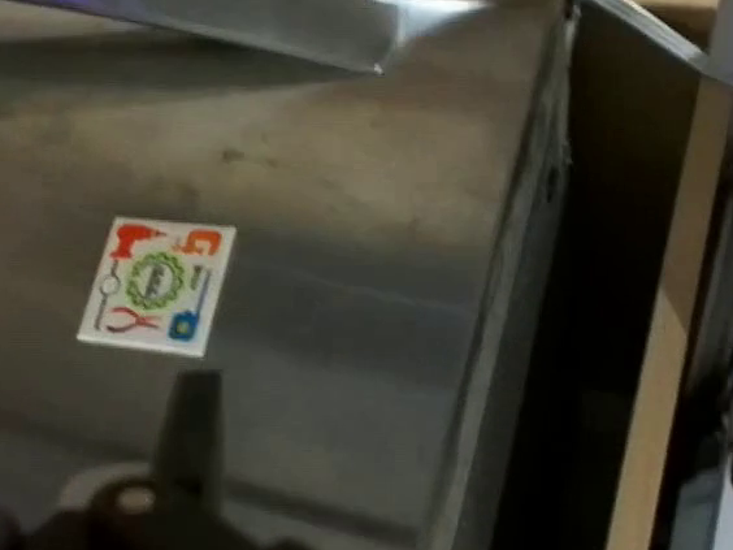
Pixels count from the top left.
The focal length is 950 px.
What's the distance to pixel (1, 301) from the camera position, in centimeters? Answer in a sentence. I'd say 40.2 cm.
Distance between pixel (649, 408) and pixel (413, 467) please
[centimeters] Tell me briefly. Approximately 10.4 cm.
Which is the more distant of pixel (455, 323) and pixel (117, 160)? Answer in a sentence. Pixel (117, 160) lies farther out.
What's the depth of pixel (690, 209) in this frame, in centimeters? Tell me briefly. Estimated at 40.7 cm.
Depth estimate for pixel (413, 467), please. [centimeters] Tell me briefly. 34.7 cm, roughly.
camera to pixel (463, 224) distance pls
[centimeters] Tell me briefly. Estimated at 38.2 cm.
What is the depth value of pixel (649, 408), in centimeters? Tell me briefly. Somewhere near 38.8 cm.
